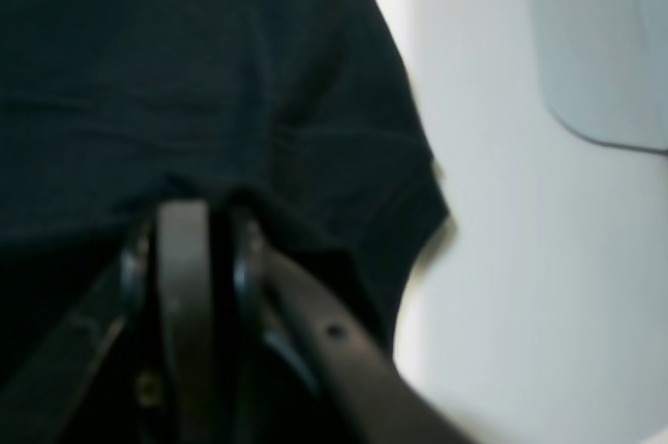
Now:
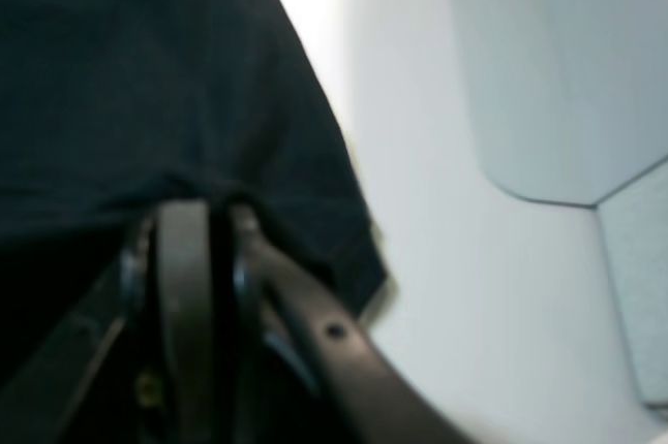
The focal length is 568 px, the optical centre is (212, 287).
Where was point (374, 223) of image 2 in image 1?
[435, 159]
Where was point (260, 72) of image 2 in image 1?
out of view
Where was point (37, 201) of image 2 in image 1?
[83, 120]
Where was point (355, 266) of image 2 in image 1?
[414, 202]
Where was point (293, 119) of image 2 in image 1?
[352, 46]
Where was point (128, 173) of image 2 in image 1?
[178, 95]
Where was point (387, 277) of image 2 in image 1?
[447, 215]
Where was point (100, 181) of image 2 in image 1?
[149, 102]
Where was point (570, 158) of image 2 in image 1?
[642, 101]
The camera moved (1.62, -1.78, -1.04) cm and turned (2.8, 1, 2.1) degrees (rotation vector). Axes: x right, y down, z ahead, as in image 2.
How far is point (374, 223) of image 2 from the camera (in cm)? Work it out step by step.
Match in image 1: (435, 159)
Lens distortion: small
Corrected for the turn = (435, 159) rotated by (-2.8, -1, -2.1) degrees = (417, 181)
Disparity in x = 417 - 374 = 43 px
Pixels from centre = 417 - 212 = 205 px
Depth = (focal length · move right - pixels from centre · move ahead) / disparity = (568 · 1.62 - 205 · (-1.04)) / 43 = (920.16 - (-213.2)) / 43 = 1133.36 / 43 = 26.4 cm
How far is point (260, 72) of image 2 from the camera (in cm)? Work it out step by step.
Match in image 1: out of view, so can't triangulate
Estimated depth ≈ 28.0 cm
